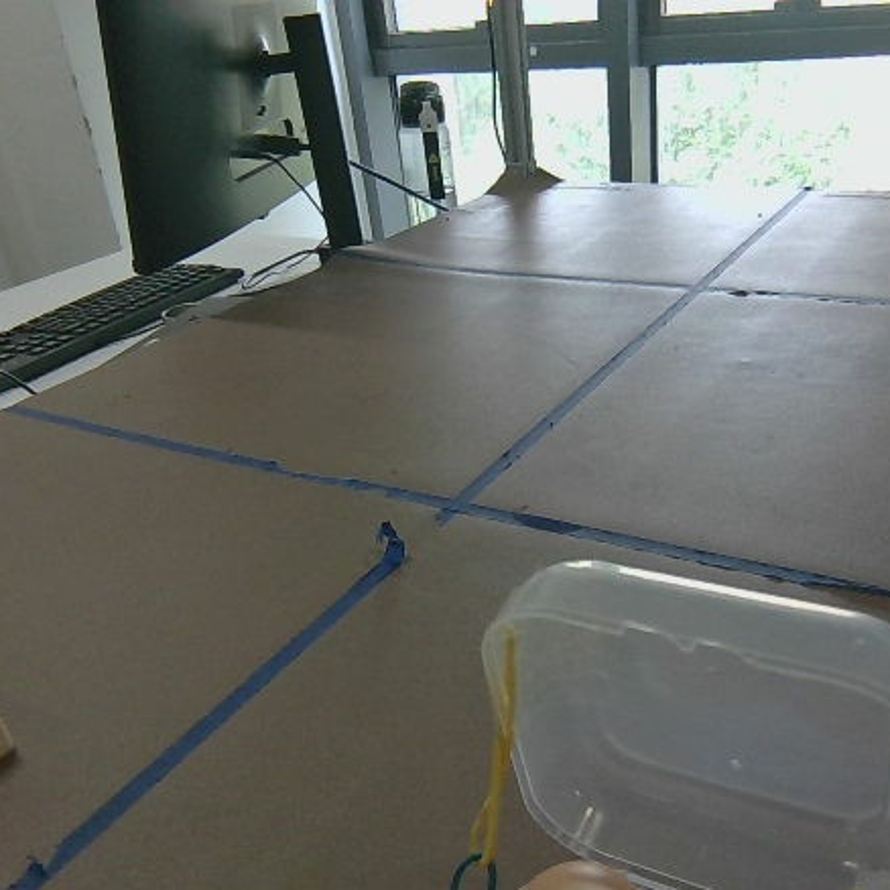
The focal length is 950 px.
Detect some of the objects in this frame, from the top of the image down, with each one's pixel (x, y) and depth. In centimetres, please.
- black computer monitor: [220, 108]; 94.7 cm
- clear plastic container: [423, 135]; 124.4 cm

